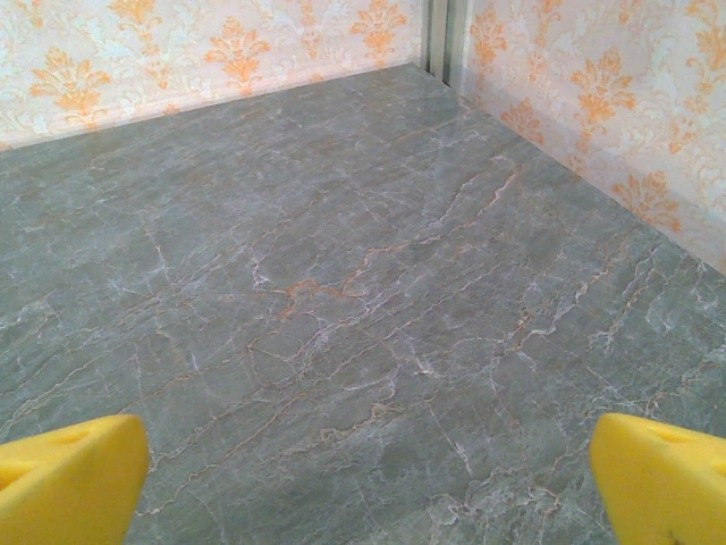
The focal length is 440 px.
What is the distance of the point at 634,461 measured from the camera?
0.261ft

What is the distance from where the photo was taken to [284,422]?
0.18 m

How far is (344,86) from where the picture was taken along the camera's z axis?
1.402 feet

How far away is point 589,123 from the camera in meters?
0.34

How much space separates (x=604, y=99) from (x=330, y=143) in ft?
0.68

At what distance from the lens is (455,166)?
0.32 meters

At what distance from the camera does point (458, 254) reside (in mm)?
251

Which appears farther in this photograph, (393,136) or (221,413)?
(393,136)

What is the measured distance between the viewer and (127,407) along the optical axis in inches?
7.52

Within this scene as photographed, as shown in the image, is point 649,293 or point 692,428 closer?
point 692,428

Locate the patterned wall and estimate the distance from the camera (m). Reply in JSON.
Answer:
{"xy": [590, 125], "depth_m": 0.344}

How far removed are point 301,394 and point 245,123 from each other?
0.27m

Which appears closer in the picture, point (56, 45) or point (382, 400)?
point (382, 400)

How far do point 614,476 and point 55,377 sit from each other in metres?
0.23

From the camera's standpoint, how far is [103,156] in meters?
0.35

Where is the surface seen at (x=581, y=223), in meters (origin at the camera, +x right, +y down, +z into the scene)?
(0.129, -0.027, 0.266)

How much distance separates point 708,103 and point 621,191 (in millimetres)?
84

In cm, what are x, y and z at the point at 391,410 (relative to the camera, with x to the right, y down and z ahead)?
(1.0, 5.9, 18.5)
